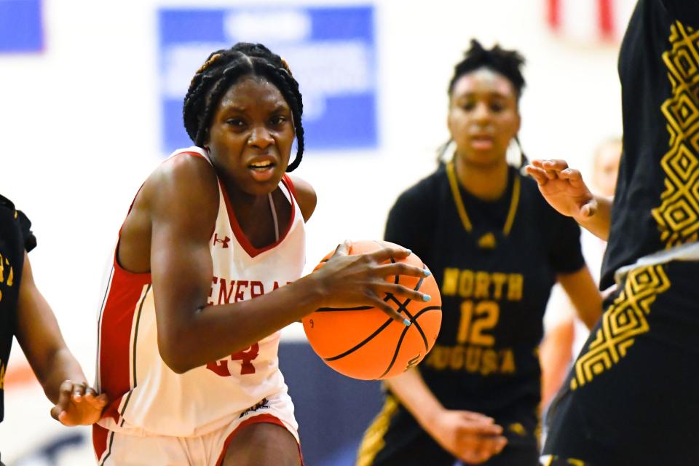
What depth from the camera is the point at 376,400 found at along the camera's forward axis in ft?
39.9

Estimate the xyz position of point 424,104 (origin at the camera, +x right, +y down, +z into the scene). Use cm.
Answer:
(46, -80, 1263)

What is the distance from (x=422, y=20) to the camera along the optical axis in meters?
12.6

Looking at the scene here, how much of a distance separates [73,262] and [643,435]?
753cm

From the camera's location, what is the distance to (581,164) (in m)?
12.8

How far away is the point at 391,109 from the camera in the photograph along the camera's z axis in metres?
12.5

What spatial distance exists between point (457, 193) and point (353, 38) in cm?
400

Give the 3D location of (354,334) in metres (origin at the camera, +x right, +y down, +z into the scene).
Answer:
(0.01, 0.28, 5.66)

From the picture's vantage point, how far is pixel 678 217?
5.08 meters

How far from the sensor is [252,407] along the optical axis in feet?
20.0

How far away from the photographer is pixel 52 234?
1207cm

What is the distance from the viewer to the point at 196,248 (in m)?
5.38

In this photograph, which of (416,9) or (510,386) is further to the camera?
(416,9)

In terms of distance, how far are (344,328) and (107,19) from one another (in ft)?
22.7

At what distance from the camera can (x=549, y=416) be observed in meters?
5.61

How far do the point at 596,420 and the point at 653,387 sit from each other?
18 centimetres

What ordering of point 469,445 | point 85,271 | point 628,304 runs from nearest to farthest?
point 628,304 < point 469,445 < point 85,271

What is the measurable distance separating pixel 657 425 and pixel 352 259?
921mm

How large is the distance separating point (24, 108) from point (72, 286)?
1.11m

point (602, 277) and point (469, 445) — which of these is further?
point (469, 445)

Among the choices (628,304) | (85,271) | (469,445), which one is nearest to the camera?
(628,304)

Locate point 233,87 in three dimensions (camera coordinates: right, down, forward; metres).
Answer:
(-0.33, -0.41, 5.71)

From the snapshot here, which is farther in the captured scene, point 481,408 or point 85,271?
point 85,271
